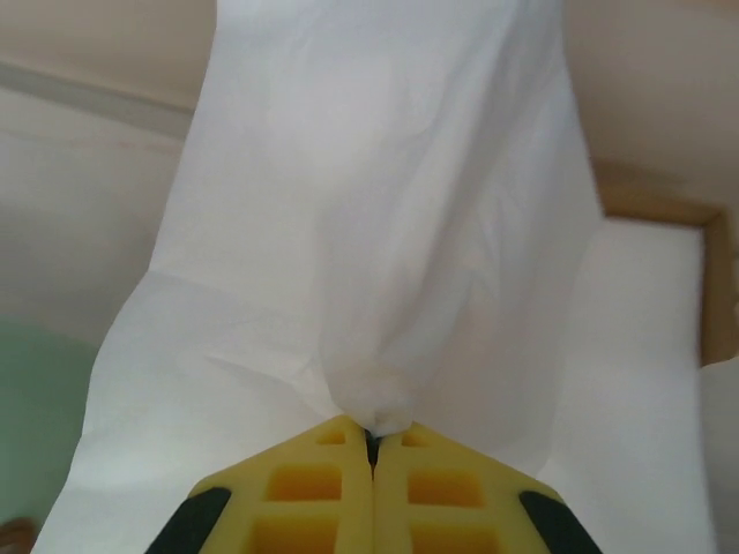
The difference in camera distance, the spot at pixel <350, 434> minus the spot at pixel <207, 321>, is -37mm.
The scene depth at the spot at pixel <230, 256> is 123mm.
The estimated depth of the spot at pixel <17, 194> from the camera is 272mm.
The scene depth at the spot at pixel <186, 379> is 111mm.
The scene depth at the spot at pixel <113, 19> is 247mm.
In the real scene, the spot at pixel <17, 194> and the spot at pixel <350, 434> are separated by 294mm, point to point.
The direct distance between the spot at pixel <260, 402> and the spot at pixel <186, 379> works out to 21mm.
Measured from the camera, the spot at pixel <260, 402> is 106mm away.
